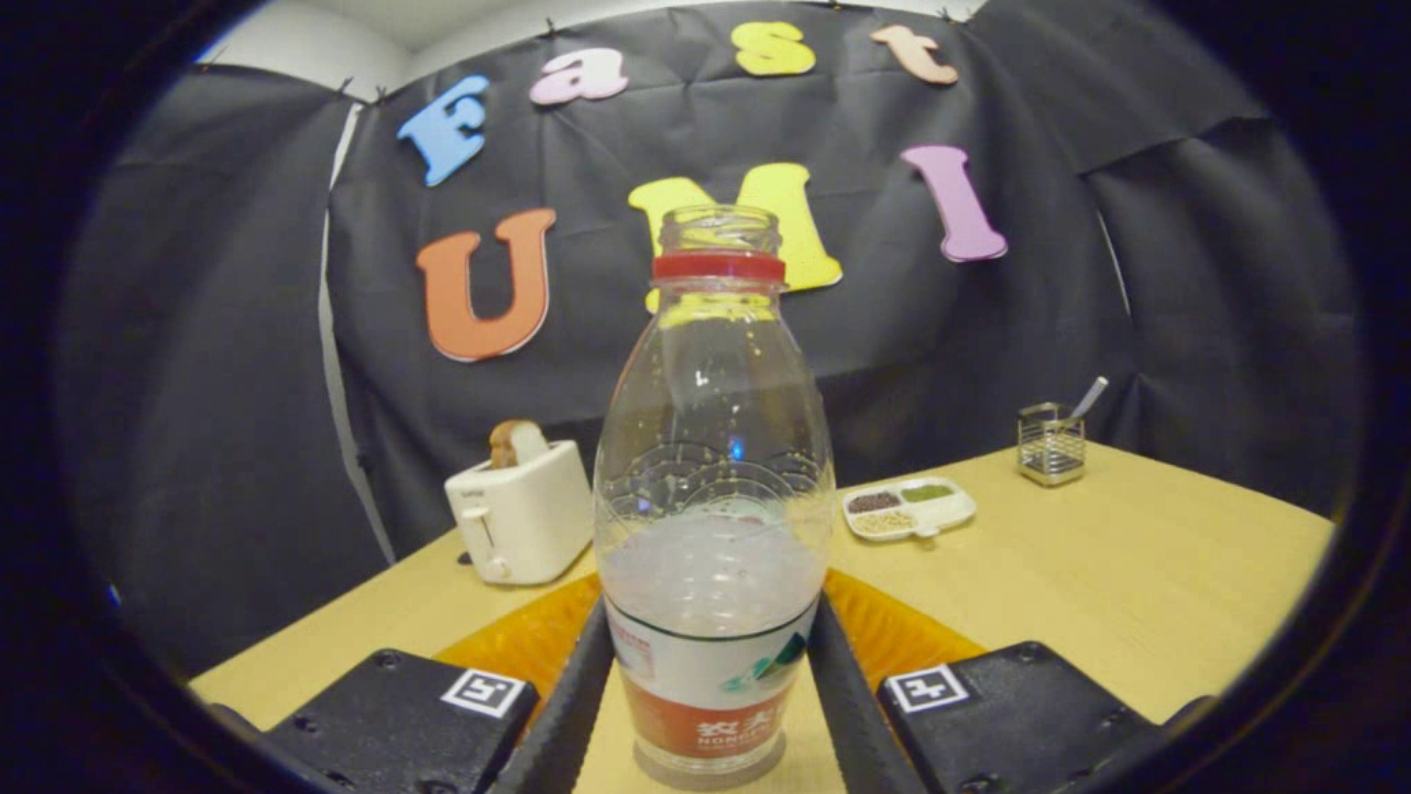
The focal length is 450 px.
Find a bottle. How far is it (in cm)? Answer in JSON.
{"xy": [715, 454], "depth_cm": 9.6}
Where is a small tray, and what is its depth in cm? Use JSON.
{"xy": [886, 512], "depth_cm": 49.1}
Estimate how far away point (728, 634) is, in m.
0.094
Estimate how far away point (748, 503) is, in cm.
9.6
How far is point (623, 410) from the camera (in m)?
0.105
